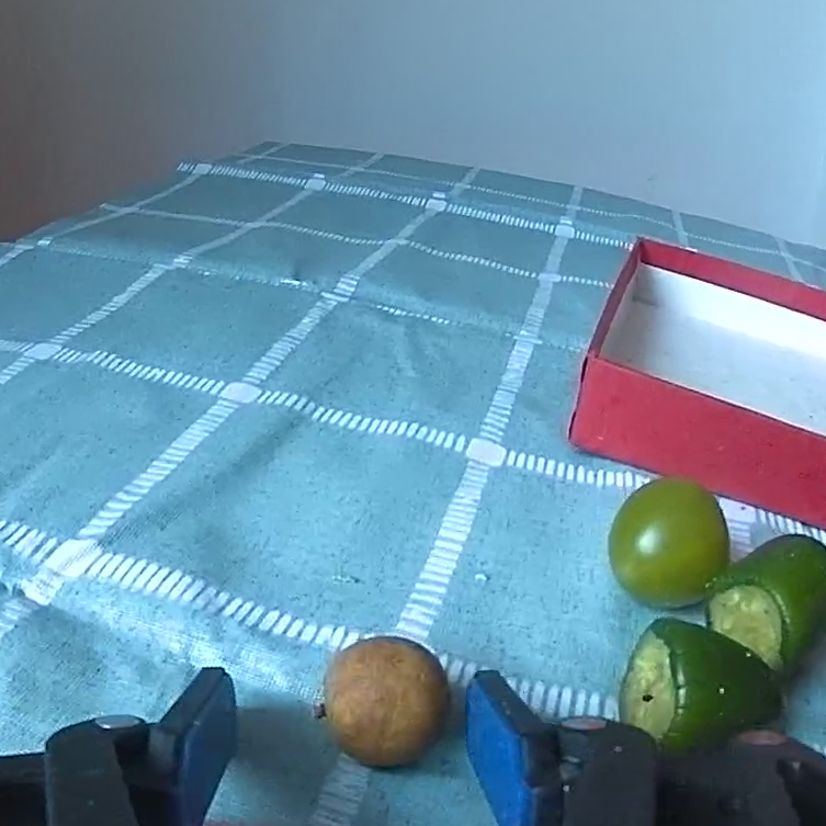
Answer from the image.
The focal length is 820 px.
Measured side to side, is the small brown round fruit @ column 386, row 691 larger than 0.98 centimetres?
Yep
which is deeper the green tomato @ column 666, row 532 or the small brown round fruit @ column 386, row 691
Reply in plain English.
Between the green tomato @ column 666, row 532 and the small brown round fruit @ column 386, row 691, the greater distance from the camera belongs to the green tomato.
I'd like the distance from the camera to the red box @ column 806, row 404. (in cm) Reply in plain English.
The estimated depth of the red box @ column 806, row 404 from the camera is 32.2 centimetres.
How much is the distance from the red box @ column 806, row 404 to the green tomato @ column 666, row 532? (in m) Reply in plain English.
Measured in 3D, the distance from the red box @ column 806, row 404 to the green tomato @ column 666, row 532 is 0.184 metres.
